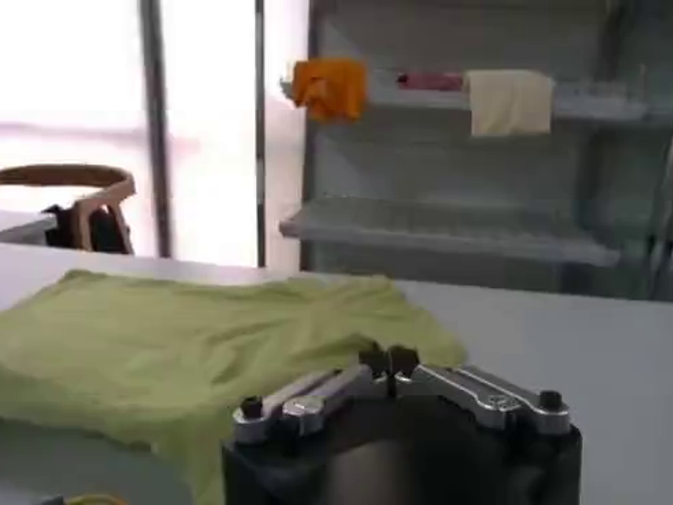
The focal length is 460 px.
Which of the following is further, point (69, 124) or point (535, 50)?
point (69, 124)

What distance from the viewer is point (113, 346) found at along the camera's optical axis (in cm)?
47.0

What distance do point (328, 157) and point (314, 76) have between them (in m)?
0.443

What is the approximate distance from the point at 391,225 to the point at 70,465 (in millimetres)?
1027

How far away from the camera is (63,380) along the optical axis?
0.408 metres

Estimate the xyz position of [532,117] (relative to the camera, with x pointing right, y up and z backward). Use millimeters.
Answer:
(472, 324, -1058)

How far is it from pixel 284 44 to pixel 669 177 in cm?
131.2

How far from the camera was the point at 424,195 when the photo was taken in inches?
59.89

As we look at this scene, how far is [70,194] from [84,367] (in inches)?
71.75

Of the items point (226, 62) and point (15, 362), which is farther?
point (226, 62)

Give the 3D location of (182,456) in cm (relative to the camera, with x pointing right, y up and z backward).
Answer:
(-10.4, -13.8, -31.4)

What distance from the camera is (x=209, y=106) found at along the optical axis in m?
1.819

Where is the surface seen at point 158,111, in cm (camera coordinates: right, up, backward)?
(-70.1, 55.5, -187.1)

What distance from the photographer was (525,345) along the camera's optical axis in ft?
1.606

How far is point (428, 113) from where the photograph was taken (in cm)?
144.4

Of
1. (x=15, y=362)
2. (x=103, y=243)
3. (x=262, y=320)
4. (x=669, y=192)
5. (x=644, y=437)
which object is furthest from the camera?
(x=103, y=243)

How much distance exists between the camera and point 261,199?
113.6 cm

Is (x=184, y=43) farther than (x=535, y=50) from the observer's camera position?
Yes

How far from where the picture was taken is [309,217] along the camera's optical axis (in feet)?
4.328

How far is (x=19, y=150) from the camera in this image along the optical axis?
6.802ft

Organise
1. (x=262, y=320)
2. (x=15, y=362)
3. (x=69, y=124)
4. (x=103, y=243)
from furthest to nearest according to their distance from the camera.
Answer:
(x=69, y=124), (x=103, y=243), (x=262, y=320), (x=15, y=362)

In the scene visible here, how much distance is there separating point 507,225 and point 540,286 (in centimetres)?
32.2

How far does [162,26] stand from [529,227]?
60.32 inches
